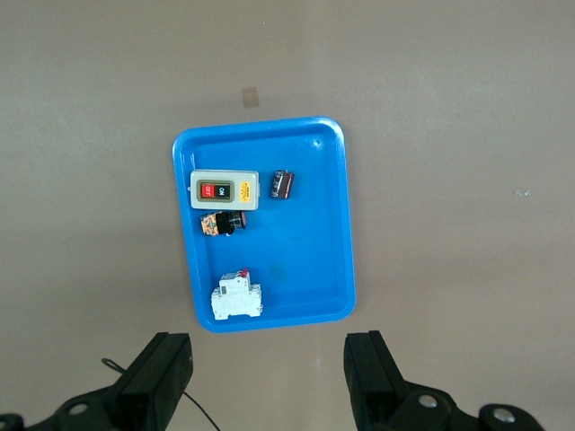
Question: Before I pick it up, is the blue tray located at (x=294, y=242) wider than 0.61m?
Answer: No.

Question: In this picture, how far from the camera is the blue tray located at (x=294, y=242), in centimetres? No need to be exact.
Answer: Approximately 58cm.

